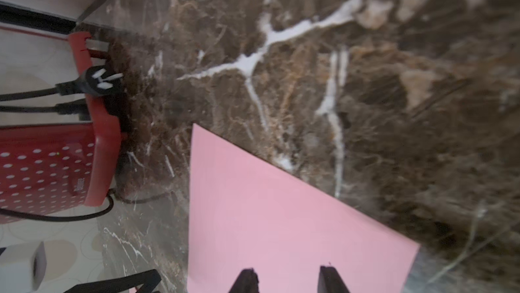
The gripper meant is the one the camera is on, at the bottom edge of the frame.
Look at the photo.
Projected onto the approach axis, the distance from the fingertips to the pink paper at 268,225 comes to 5.6 centimetres.
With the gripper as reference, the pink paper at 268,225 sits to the left.
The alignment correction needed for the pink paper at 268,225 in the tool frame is 1.4 centimetres left and 2.3 centimetres down.
